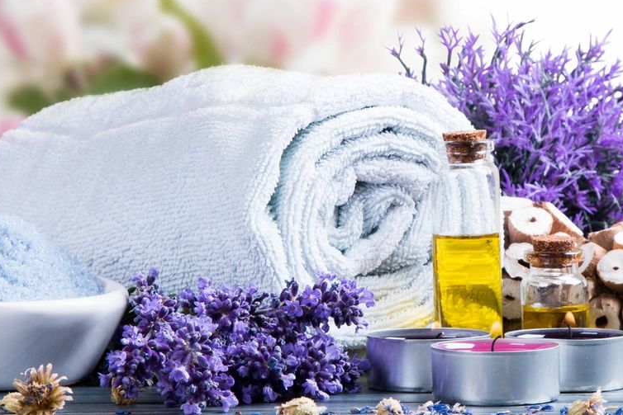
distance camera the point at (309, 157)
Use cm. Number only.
54.3

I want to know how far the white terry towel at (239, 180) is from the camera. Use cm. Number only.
53.4

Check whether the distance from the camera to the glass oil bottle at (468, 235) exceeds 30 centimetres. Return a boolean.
true

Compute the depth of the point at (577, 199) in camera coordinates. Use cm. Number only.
61.5

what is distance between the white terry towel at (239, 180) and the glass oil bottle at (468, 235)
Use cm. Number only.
7.8

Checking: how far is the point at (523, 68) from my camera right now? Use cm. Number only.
62.5

